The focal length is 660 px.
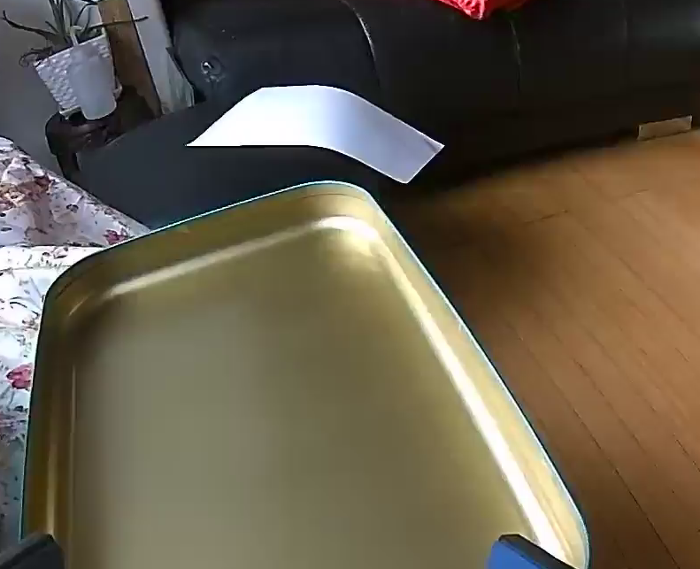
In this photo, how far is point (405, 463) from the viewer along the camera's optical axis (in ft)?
0.866

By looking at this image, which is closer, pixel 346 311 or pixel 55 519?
pixel 55 519

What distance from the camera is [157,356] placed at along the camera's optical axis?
0.336 metres

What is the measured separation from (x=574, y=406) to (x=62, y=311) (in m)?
0.574

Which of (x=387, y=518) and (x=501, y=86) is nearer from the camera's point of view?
(x=387, y=518)

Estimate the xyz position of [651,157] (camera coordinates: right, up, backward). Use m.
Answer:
(0.565, 0.250, -1.135)

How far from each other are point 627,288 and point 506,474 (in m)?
0.701

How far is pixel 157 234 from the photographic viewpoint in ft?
1.253

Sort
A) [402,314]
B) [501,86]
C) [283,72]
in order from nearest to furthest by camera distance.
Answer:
[402,314]
[283,72]
[501,86]

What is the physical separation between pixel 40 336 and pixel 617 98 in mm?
1080

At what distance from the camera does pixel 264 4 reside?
3.241 ft

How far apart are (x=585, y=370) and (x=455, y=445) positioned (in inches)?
21.76

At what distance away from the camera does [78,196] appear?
58.4 centimetres

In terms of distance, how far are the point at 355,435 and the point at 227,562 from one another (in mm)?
78

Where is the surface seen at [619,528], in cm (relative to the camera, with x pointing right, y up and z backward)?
(27.7, -23.3, -59.2)

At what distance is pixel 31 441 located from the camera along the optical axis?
0.256m

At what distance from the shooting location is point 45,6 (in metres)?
1.000

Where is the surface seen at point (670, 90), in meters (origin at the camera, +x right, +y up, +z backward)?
(0.619, 0.389, -1.134)

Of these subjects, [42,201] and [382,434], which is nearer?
[382,434]

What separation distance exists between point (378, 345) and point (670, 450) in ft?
1.633

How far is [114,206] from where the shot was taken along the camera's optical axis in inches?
25.51

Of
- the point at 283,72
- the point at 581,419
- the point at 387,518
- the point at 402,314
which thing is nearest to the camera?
the point at 387,518

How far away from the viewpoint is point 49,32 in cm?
100.1
